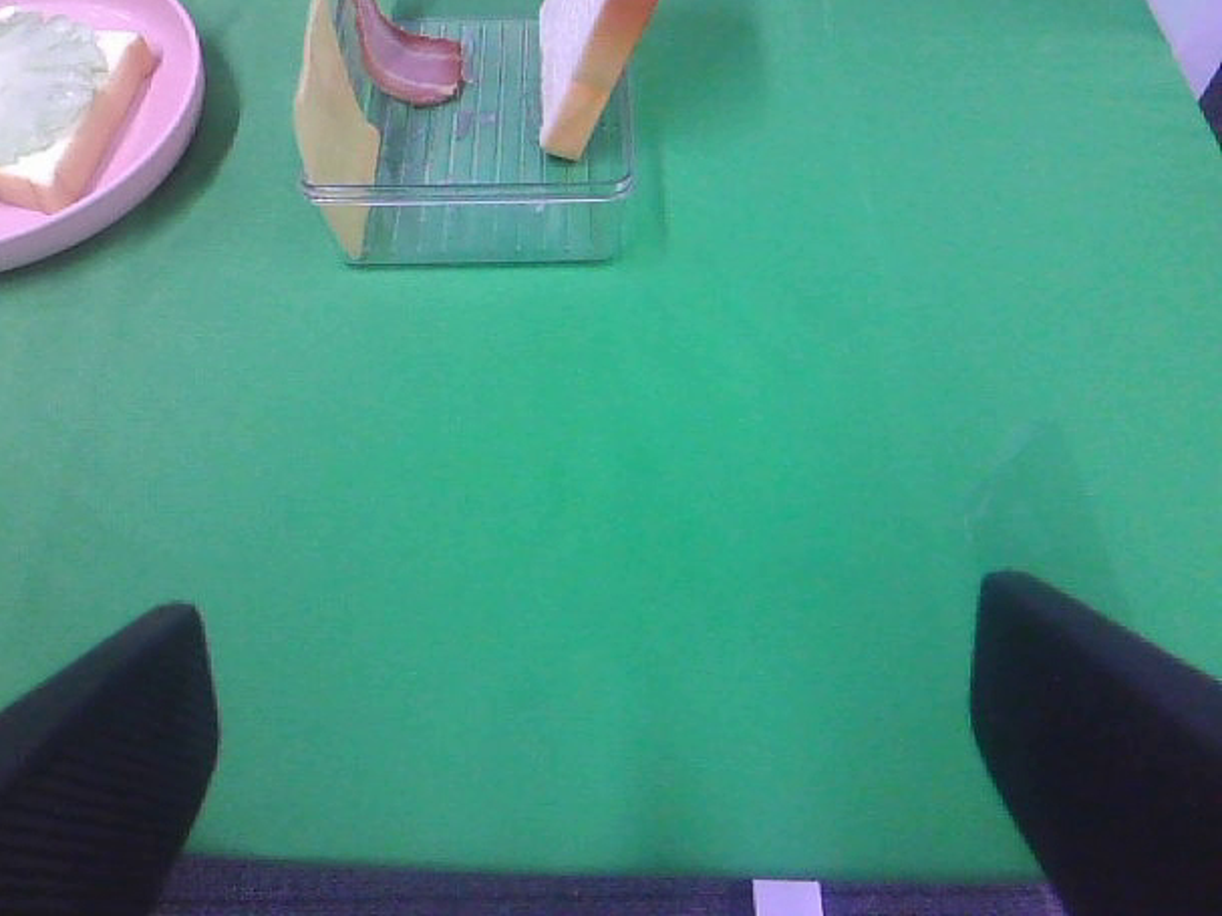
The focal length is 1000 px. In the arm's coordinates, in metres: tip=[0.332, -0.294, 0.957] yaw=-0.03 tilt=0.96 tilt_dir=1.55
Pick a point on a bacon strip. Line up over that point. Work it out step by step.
Bacon strip: pixel (413, 69)
Going straight down, the gripper lands at: (572, 912)
Offset right in the picture ≈ -0.077 m
Offset up in the picture ≈ 0.374 m
Picture right, in the arm's axes = (cos(yaw), sin(yaw)) = (cos(-0.03), sin(-0.03)) = (1.000, -0.030)
Picture up, in the arm's axes = (-sin(yaw), cos(yaw)) = (0.030, 1.000)
Move = offset right × picture right + offset up × picture up = -0.077 × (1.000, -0.030) + 0.374 × (0.030, 1.000) = (-0.066, 0.376) m
Target = tip + move = (0.332, -0.294) + (-0.066, 0.376) = (0.266, 0.082) m
Length of the move = √((-0.066)² + 0.376²) = 0.382 m
Lined up to begin with (within 0.02 m)? 0.382 ≥ 0.02, so no
